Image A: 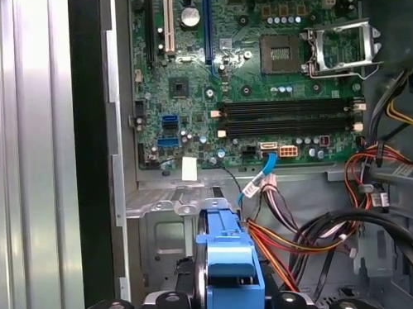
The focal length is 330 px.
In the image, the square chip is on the right.
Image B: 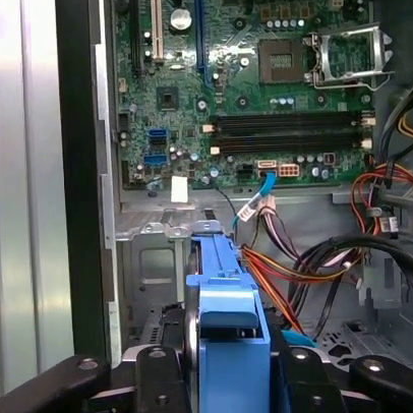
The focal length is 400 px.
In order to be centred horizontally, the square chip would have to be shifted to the left.
